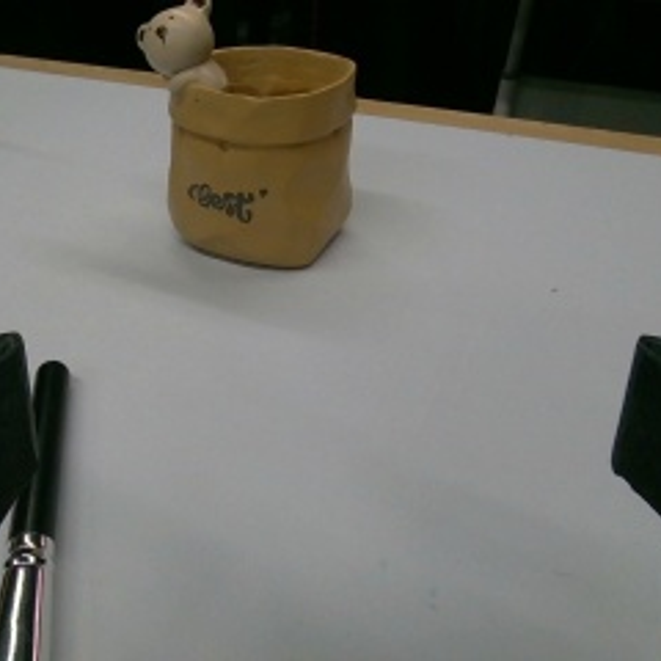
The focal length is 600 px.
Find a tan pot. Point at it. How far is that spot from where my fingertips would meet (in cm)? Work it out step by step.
Where the fingertips would meet: pixel (315, 365), depth ≈ 11.2 cm
Tan pot: pixel (263, 158), depth ≈ 23.6 cm
Ahead = object depth − fingertip depth = 23.6 − 11.2 = 12.4 cm
Right of the fingertips ≈ -1.1 cm
Down from the fingertips ≈ -7.4 cm
Straight-line distance = √(ahead² + right² + down²) = √(12.4² + (-1.1)² + (-7.4)²) = 14.5 cm
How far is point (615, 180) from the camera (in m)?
0.338
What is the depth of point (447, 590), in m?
0.153
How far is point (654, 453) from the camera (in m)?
0.083
